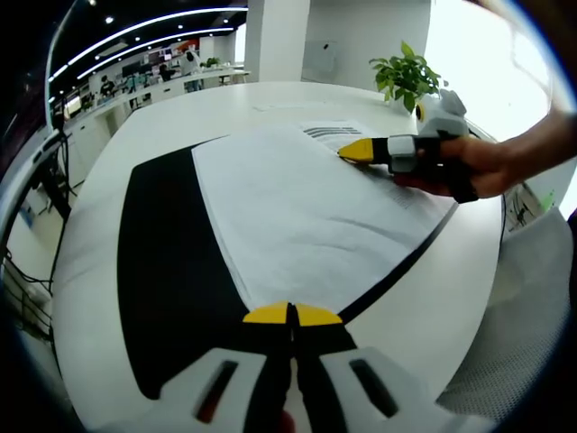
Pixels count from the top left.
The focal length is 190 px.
How far does the potted plant at [407, 78] lie from the point of view of this shot (cm)?
=> 55.7
How far does the surface at [288, 97] lie from the point of view of this shot (cm)?
=> 54.8
How far does the surface at [399, 283] lie from the point of view of this shot (cm)?
=> 13.8
